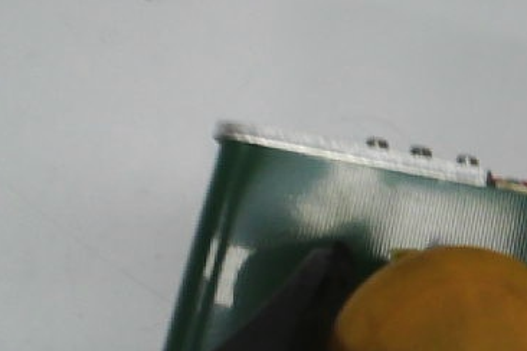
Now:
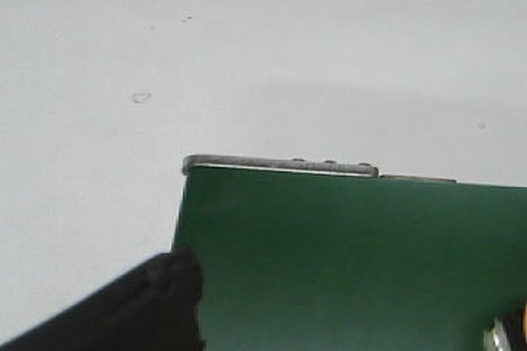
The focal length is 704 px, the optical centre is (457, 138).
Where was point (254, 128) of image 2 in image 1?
[302, 58]
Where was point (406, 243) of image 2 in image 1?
hidden
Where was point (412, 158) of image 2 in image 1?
[503, 127]
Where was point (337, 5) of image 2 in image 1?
out of view
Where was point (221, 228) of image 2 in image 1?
[265, 235]
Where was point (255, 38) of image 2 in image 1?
out of view
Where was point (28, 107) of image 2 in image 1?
out of view
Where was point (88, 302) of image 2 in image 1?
on the gripper
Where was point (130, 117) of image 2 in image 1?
[138, 19]
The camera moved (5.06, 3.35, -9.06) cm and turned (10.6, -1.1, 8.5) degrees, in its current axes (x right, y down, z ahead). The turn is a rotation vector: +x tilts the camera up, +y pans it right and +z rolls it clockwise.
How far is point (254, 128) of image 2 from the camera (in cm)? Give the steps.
In image 1: (302, 58)
Lens distortion: small
Corrected for the turn = (302, 58) rotated by (-10.6, 1.1, -8.5) degrees = (316, 211)
Parallax in y = 211 - 128 = 83 px
Pixels from centre = 211 - 138 = 73 px
Depth = (focal length * move down - pixels from centre * move ahead) / parallax = (704 * 3.35 - 73 * (-9.06)) / 83 = (2358.4 - (-661.38)) / 83 = 3019.78 / 83 = 36.4 cm
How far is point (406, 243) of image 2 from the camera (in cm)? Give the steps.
In image 1: hidden, so can't triangulate
Depth by eye ~ 28.1 cm
